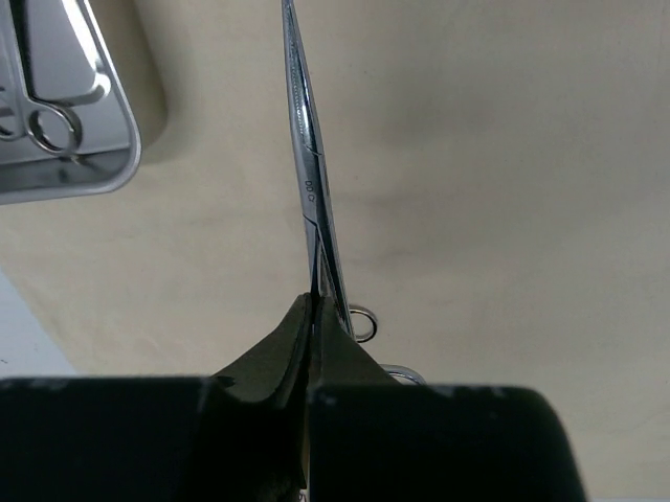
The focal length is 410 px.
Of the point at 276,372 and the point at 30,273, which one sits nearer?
the point at 276,372

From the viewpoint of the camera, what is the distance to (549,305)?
24.1 centimetres

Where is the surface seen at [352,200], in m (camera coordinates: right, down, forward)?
(0.010, -0.029, 0.217)

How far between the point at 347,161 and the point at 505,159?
0.251 feet

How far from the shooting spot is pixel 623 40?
16.7 cm

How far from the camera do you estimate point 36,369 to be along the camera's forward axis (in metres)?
0.32

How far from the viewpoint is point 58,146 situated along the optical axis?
21.7 cm

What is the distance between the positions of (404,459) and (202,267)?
237 millimetres

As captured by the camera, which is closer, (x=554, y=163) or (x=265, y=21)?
(x=265, y=21)

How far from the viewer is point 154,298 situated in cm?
26.9

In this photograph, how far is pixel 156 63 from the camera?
7.43 inches

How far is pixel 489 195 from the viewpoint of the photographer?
0.683 ft

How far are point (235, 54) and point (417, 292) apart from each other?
159mm

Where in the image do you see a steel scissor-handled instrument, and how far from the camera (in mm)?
[308,188], 113 mm

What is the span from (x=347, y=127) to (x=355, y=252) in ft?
0.23

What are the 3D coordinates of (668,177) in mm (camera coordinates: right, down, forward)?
(160, -37, 194)

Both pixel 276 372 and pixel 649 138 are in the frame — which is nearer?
pixel 276 372

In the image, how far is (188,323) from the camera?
278 mm
